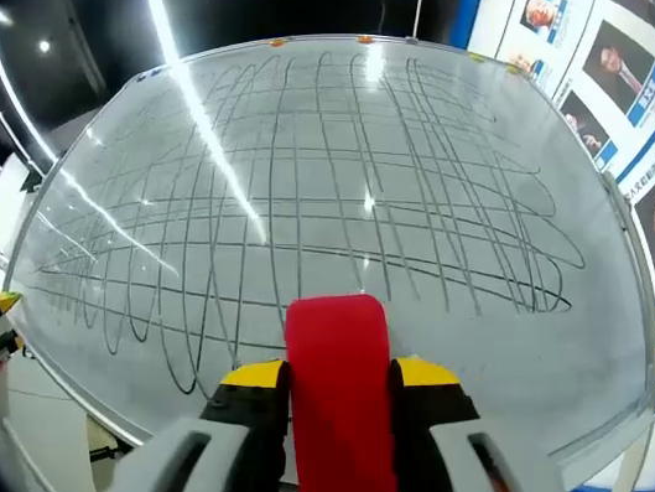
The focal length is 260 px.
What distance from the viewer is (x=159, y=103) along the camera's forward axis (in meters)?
0.301

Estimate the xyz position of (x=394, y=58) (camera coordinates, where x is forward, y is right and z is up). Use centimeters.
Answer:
(30.3, 9.6, 27.8)

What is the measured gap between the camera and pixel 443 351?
129mm

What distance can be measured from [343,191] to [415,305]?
3.70 inches

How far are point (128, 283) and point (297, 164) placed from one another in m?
0.171

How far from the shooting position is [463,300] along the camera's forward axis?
142 millimetres

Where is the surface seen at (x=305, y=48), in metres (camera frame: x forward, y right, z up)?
(0.335, -0.040, 0.321)

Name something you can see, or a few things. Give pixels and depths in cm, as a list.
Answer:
- scribbled whiteboard (310, 193): 18.6 cm
- red eraser (337, 398): 9.4 cm

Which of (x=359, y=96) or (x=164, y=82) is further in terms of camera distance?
(x=164, y=82)

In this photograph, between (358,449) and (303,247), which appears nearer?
(358,449)

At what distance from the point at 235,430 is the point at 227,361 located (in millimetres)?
84

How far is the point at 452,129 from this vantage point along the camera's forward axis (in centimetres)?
21.7

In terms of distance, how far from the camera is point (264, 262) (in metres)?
0.163

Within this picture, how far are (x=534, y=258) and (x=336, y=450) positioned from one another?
0.182 metres

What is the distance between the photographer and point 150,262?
17.0cm

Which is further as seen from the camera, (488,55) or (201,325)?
(488,55)

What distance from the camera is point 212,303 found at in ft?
0.500

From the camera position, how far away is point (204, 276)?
16.1 centimetres
